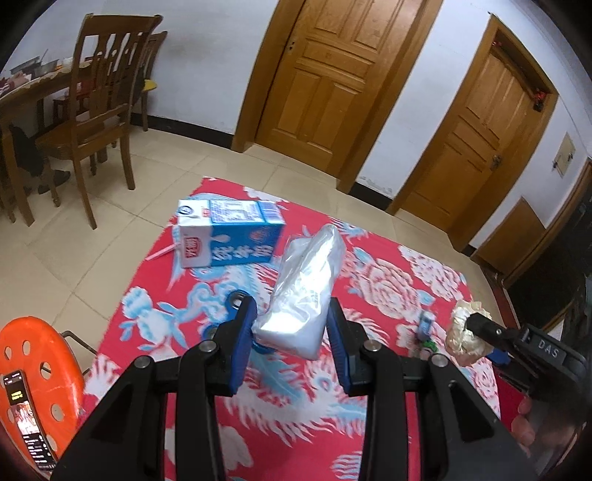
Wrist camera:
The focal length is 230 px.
depth at the surface at <319, 180>: 1.725 metres
range the surface at <207, 378> to the surface at <319, 180>: 1.767 metres
measured depth of the surface at <150, 190>: 1.066 metres
camera depth of the surface at <207, 378>: 0.061 metres
camera depth of the surface at <228, 317>: 0.202 metres
the surface at <376, 99> rearward offset from the surface at <451, 335>: 1.160 metres
the surface at <243, 107> depth (from camera): 1.401 metres
